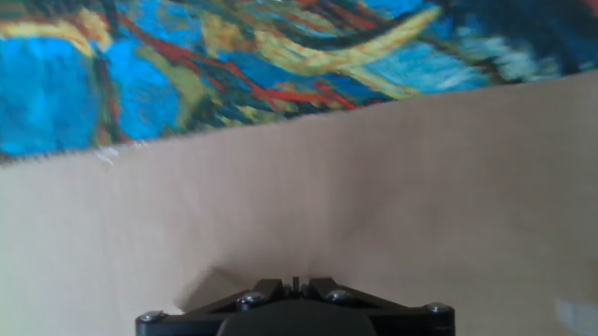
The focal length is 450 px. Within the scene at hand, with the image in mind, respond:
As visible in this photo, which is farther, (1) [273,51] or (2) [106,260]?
(2) [106,260]

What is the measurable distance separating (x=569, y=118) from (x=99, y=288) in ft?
0.978

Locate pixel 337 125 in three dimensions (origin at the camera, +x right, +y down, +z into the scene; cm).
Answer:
(2.3, -2.5, 26.4)

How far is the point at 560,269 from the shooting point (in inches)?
10.35

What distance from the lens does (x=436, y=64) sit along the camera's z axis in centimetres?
25.7

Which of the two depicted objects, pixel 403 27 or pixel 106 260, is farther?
pixel 106 260

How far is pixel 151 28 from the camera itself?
0.269 meters

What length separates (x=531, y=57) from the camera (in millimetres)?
253

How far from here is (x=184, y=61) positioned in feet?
0.883

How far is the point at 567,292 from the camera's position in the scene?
26.5 centimetres

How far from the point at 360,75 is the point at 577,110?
0.404 ft

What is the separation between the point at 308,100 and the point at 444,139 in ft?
0.269

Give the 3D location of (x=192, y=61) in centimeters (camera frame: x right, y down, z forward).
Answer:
(-6.4, -6.4, 26.9)

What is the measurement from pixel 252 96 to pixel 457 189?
132mm

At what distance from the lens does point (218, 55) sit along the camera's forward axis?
267mm

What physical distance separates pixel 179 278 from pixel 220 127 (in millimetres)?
97

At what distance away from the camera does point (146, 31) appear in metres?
0.269

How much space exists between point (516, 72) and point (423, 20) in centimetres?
6.1

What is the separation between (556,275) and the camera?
0.264 m

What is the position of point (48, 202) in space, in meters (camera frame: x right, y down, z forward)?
(-0.156, 0.021, 0.283)
